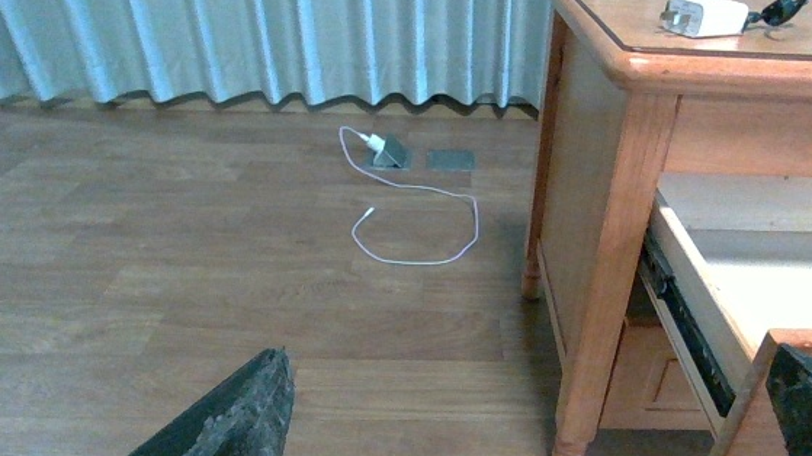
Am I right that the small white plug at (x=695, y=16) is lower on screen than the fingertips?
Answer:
no
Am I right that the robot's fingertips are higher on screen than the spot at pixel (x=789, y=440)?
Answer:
yes
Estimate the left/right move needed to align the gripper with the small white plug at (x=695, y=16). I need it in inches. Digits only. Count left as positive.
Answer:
-6.1
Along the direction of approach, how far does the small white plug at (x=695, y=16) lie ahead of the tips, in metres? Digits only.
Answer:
0.360
